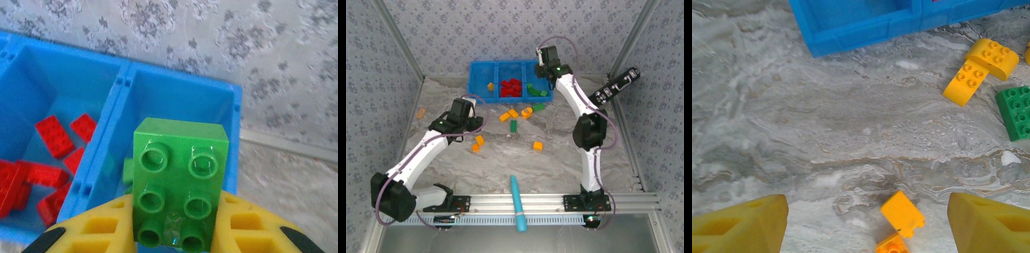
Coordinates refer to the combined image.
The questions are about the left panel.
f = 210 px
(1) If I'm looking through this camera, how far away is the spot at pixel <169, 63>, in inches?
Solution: Estimated at 11.7 inches.
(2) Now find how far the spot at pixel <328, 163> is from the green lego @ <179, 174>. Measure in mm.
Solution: Around 410 millimeters.
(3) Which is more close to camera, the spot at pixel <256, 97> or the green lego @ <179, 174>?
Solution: The green lego @ <179, 174> sits closer.
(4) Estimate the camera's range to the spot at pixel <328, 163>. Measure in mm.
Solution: 367 millimeters, roughly.
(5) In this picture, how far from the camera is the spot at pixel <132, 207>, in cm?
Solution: I'd estimate 7.8 centimeters.
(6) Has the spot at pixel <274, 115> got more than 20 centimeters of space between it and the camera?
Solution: Yes.
